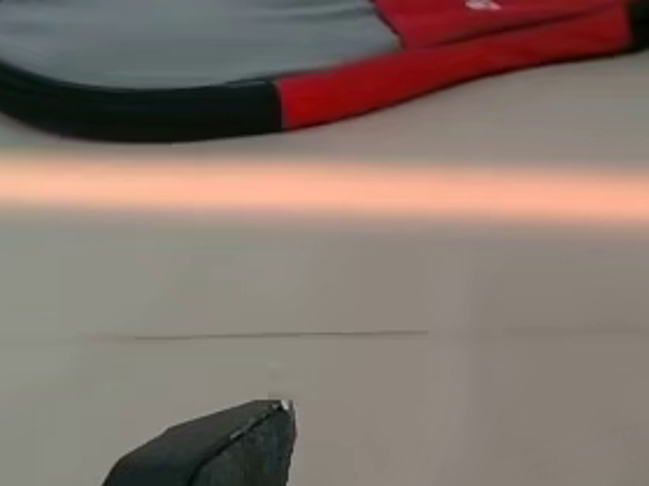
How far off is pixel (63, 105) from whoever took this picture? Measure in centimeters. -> 31.9 cm
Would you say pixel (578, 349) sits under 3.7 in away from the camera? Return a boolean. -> false
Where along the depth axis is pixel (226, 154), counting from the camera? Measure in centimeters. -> 30.5 cm
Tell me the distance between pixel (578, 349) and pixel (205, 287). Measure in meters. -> 0.093 m
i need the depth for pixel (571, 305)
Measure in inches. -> 8.2 in
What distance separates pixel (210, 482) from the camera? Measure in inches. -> 3.1 in
